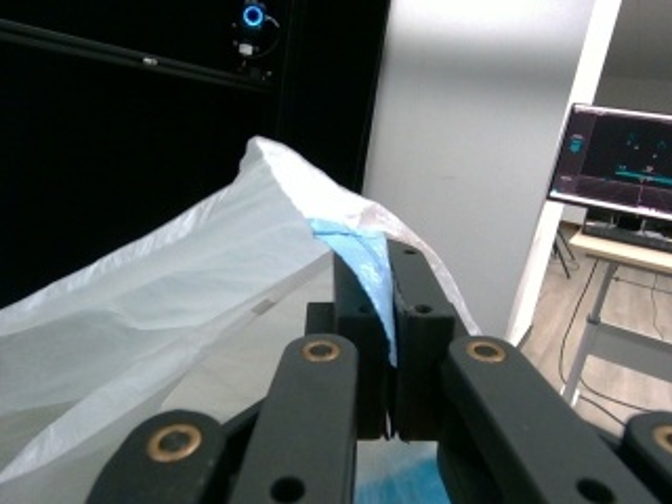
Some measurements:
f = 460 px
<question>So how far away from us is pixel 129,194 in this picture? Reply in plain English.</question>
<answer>1.27 meters.</answer>
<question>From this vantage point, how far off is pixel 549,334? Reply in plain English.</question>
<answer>The depth is 2.47 meters.</answer>
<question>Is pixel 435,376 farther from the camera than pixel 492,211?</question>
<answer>Nope.</answer>
